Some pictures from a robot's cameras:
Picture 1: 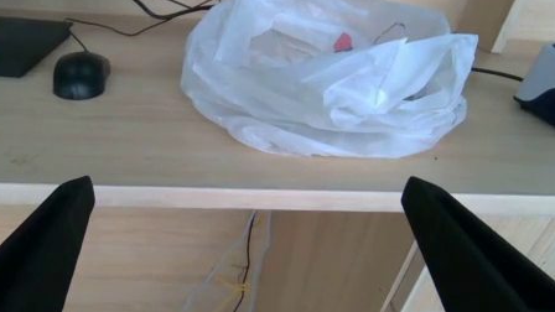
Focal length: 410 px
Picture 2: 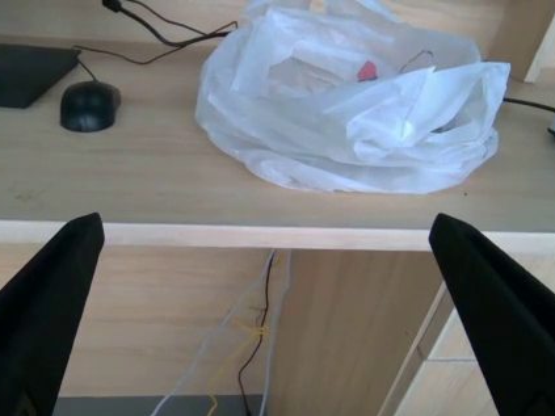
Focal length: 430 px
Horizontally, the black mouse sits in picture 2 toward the left.
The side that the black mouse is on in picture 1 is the left.
